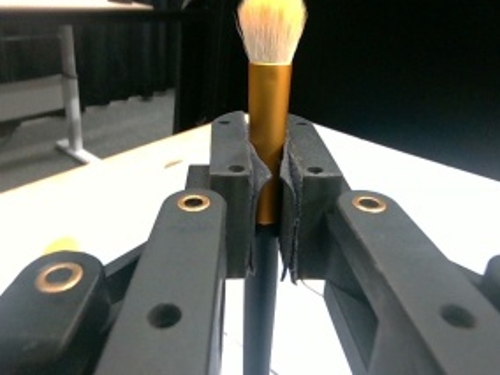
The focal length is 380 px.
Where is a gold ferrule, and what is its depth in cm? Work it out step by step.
Pixel: (270, 76)
Opposite edges: (270, 64), (270, 222)
Span in pixels = 222 - 64 = 158 px
Actual span ≈ 4.2 cm
Depth = focal length * actual span / span in pixels = 380 * 4.2 / 158 = 10.1 cm
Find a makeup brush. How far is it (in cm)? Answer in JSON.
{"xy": [272, 14], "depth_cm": 9.1}
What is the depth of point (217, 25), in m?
1.419
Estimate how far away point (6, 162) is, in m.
1.727
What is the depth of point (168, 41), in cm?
259.8
